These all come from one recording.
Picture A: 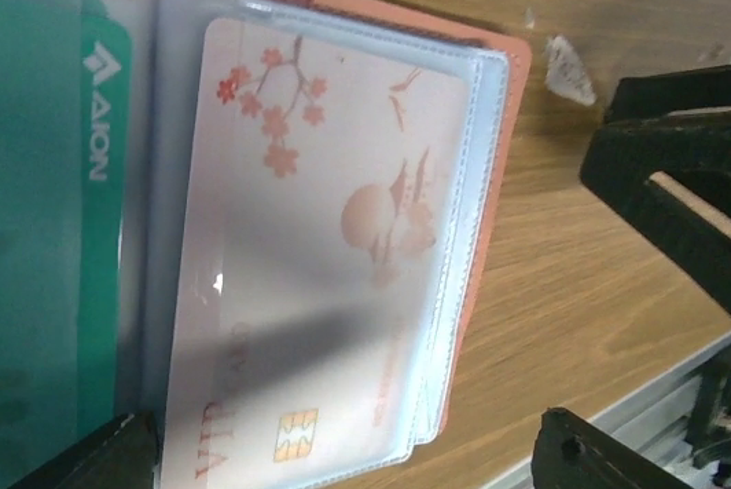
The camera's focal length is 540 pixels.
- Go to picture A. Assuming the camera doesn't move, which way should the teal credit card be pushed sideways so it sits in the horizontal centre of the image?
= right
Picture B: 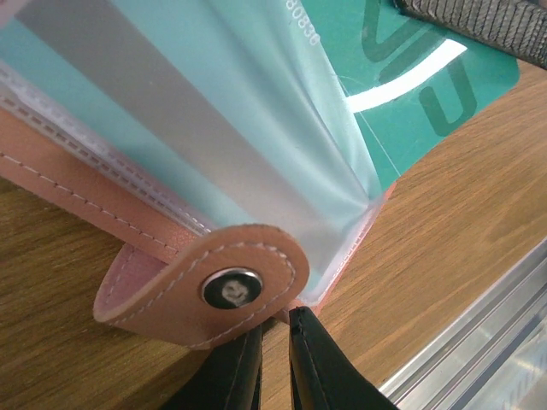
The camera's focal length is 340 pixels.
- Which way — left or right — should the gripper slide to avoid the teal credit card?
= left
